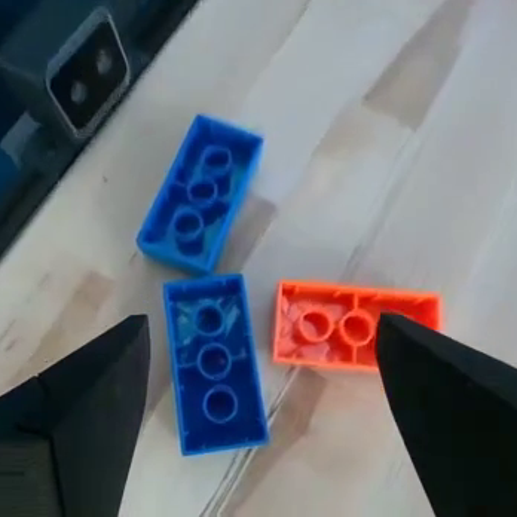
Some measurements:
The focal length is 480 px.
If you convert top-origin pixel y to y-up coordinates using y' = height - y, which has the larger y', the red-orange block at (327, 314) or the blue block at (222, 419)? Answer: the red-orange block
If you reflected this image in a mirror held along its side edge, would the reflection show the blue block at (222, 419) to the left or right of the red-orange block at (327, 314)? Answer: right
If this photo were printed on thin paper and viewed through the back against a light, would the red-orange block at (327, 314) appear to the left or right of the blue block at (222, 419)? Answer: left
Sweeping upward from the bottom border of the picture, would the blue block at (222, 419) be reached before the red-orange block at (327, 314)? Answer: yes
